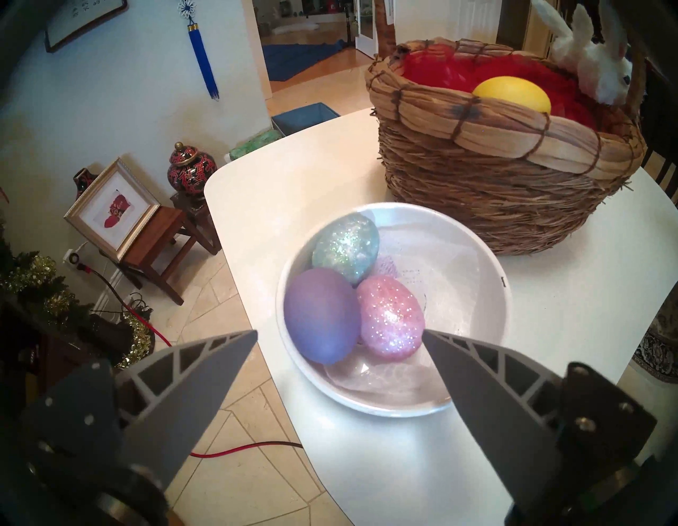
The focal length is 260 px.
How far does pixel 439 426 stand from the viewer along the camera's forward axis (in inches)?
5.85

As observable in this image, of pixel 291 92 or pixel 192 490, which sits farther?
pixel 291 92

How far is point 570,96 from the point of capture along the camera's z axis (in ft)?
0.608

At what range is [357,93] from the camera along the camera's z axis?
7.602ft

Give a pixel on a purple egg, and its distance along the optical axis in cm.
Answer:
(321,319), 12.0 cm

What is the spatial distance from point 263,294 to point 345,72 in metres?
3.321

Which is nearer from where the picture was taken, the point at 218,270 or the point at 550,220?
the point at 550,220

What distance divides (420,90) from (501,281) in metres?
0.123

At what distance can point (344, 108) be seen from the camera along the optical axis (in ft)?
7.038

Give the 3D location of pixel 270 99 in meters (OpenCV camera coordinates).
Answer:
(-0.686, -1.657, 2.423)

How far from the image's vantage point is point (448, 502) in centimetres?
12.3

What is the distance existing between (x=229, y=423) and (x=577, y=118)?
1102mm

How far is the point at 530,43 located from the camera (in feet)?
9.597

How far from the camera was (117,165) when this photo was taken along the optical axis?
2.793 ft

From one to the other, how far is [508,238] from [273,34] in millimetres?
5887

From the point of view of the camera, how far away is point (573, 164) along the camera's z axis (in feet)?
0.385

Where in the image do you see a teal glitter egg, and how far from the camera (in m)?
(346, 247), 0.159 m

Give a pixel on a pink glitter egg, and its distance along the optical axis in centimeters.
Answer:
(391, 317), 13.7 centimeters

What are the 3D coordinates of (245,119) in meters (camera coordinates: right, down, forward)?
(-0.484, -0.751, 1.265)

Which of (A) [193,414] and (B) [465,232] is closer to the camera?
(A) [193,414]
